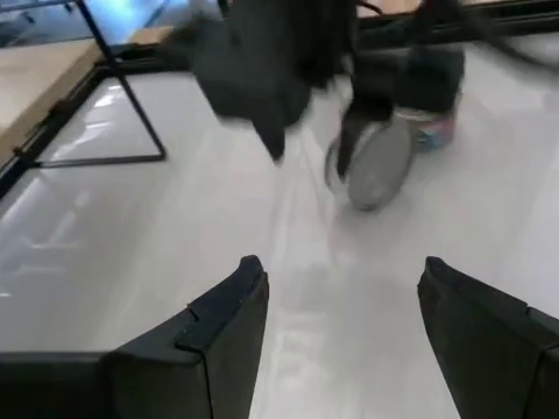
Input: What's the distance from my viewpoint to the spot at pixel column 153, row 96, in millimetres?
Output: I'd say 584mm.
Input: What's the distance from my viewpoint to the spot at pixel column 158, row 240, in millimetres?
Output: I'd say 382mm.
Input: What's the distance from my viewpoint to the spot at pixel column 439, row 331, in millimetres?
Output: I'd say 88mm.
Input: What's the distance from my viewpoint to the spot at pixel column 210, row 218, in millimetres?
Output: I'd say 385mm.
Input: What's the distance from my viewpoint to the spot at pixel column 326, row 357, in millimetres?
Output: I'd say 266mm.
